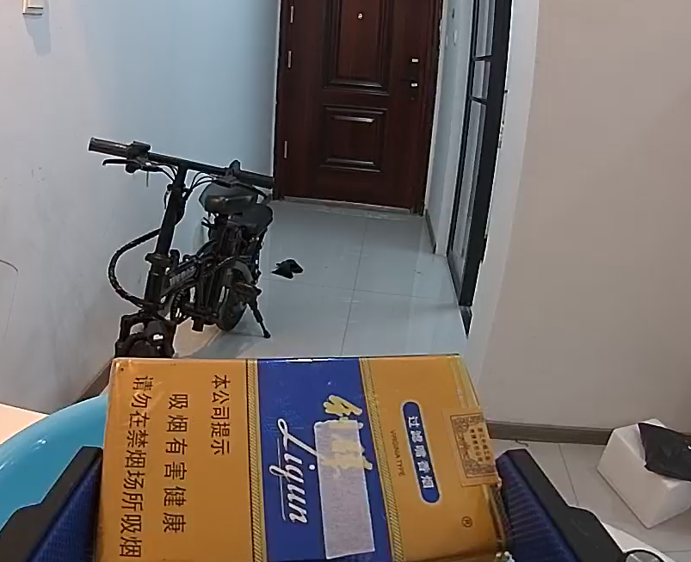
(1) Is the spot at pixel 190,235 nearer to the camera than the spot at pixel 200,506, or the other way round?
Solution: The spot at pixel 200,506.
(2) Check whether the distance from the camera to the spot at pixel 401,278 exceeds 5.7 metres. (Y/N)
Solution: N.
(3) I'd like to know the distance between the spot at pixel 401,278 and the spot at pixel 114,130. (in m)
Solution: Approx. 1.74 metres.
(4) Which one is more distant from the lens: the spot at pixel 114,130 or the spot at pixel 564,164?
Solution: The spot at pixel 114,130.
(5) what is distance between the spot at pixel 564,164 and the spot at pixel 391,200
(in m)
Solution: Approx. 2.72 metres.
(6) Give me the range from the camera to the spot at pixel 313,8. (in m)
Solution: Approx. 3.50 metres.
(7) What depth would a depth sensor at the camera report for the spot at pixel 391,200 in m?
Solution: Approx. 3.98 metres.
